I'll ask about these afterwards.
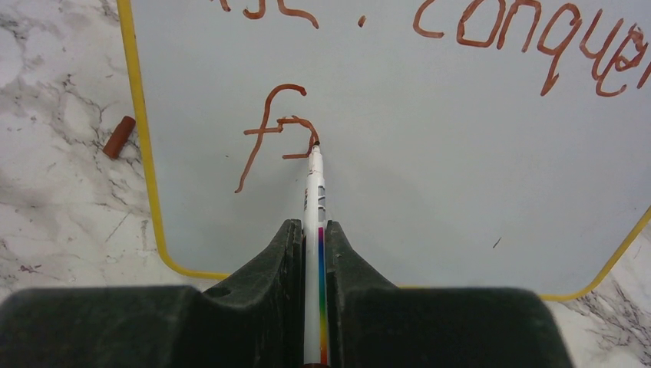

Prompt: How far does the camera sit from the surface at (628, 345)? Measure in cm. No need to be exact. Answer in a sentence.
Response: From the viewpoint of this photo, the surface at (628, 345) is 30cm away.

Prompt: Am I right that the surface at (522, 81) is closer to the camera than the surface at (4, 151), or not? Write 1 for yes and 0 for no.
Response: 1

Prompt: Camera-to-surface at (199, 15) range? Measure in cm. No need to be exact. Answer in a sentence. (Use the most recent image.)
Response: The range from the camera to the surface at (199, 15) is 16cm.

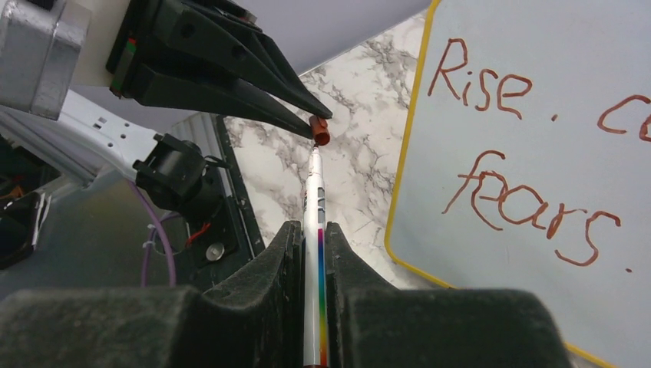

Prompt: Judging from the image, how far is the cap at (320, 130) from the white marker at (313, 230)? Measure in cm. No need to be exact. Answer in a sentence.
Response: The segment joining the cap at (320, 130) and the white marker at (313, 230) has a length of 11cm.

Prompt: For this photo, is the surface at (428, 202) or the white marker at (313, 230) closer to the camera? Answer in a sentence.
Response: Of the surface at (428, 202) and the white marker at (313, 230), nearest the camera position is the white marker at (313, 230).

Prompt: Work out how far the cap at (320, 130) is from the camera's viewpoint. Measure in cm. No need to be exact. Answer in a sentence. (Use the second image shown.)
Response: The z-distance from the camera to the cap at (320, 130) is 23cm.

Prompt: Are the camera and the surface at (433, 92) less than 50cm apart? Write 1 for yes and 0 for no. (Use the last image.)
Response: 1

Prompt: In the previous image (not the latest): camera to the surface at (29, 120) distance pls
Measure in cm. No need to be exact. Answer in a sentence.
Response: The estimated depth of the surface at (29, 120) from the camera is 30cm.

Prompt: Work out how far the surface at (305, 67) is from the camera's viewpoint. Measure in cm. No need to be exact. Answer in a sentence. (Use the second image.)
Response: The range from the camera to the surface at (305, 67) is 75cm.

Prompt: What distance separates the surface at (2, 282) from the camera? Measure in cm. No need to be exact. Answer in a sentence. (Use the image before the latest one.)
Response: The range from the camera to the surface at (2, 282) is 25cm.

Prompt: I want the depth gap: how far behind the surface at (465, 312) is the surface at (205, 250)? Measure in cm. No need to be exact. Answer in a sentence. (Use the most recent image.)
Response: Depth-wise, the surface at (205, 250) exceeds the surface at (465, 312) by 46cm.

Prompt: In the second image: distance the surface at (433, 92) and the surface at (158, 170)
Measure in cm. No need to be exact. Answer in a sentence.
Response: Between the surface at (433, 92) and the surface at (158, 170), the distance is 34cm.

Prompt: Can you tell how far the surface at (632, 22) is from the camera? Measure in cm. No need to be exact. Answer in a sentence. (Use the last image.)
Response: Judging by eye, the surface at (632, 22) is 21cm from the camera.

